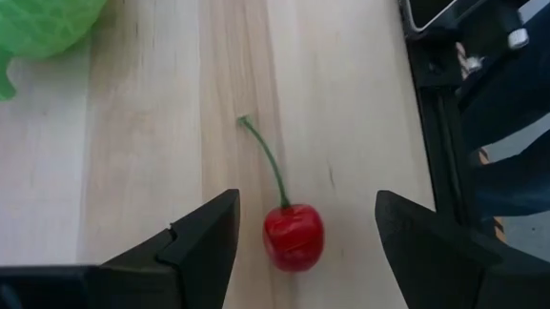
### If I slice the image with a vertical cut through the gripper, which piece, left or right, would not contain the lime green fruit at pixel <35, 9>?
Right.

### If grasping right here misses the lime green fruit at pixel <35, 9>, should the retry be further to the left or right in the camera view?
Left.

